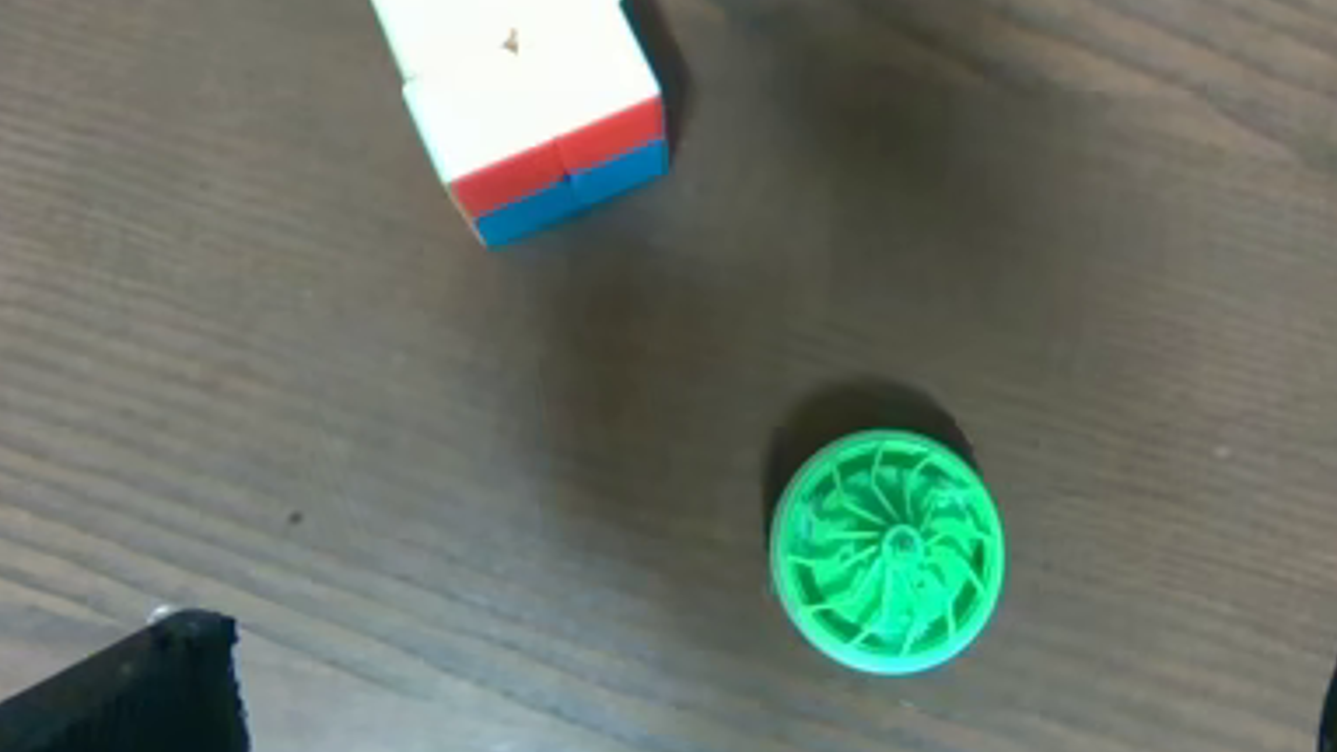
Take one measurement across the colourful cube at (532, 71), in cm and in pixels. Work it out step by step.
True size ≈ 4.9 cm
Edge pixels: (414, 121), (631, 31)
Apparent size = sqrt((631 - 414)^2 + (121 - 31)^2) = 235 px
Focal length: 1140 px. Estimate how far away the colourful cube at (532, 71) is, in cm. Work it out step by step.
Depth = focal length * true size / apparent size = 1140 * 4.9 / 235 = 23.8 cm
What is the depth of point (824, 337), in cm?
28.3
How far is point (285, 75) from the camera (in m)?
0.287
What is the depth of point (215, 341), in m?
0.268
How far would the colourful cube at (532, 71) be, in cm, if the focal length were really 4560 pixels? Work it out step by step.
Depth = focal length * true size / apparent size = 4560 * 4.9 / 235 = 95.1 cm
